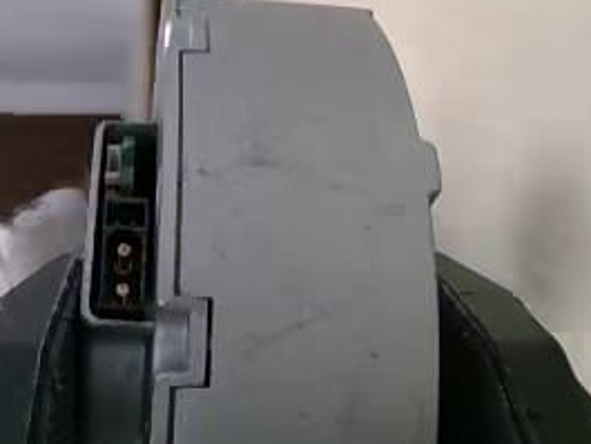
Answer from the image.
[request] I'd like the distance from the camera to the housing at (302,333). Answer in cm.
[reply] 7.7 cm.
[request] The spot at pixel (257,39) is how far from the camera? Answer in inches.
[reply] 3.6 in.
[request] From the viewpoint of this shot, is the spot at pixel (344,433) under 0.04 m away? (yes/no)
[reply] No.
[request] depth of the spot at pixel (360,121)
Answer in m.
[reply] 0.088 m.
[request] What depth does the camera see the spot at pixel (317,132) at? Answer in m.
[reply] 0.086 m.
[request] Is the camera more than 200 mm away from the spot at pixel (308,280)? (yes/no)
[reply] No.
